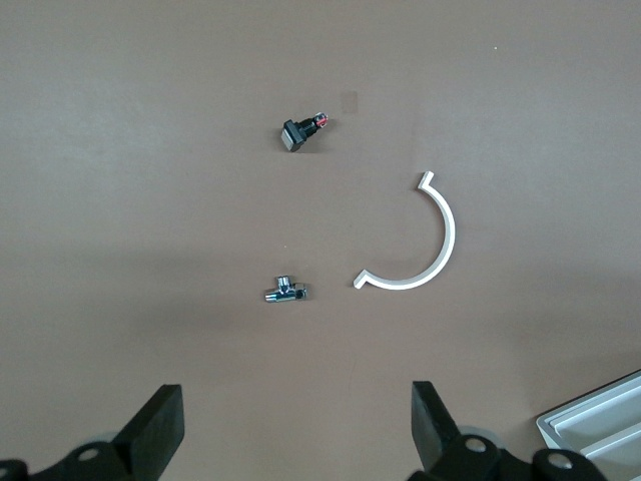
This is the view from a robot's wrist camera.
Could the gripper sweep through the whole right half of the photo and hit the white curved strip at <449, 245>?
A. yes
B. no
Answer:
A.
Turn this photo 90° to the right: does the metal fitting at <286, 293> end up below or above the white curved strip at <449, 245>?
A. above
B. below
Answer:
A.
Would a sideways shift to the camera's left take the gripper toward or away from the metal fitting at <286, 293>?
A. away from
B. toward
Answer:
B.
